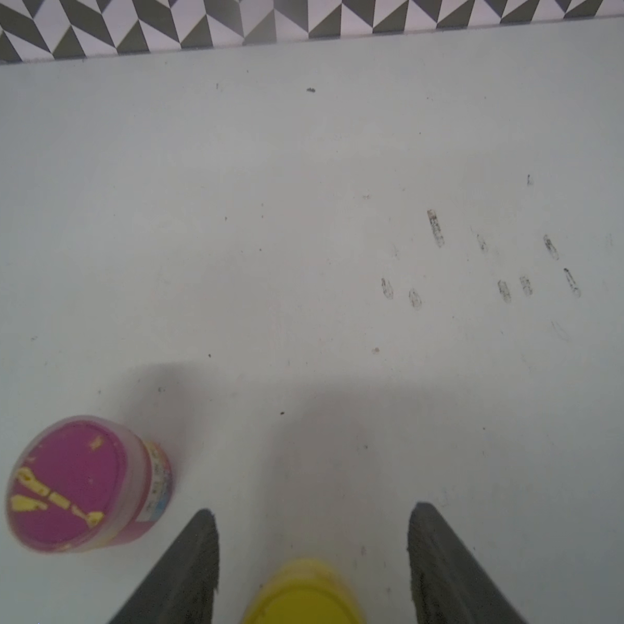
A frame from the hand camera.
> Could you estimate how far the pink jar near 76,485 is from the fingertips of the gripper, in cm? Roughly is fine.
6 cm
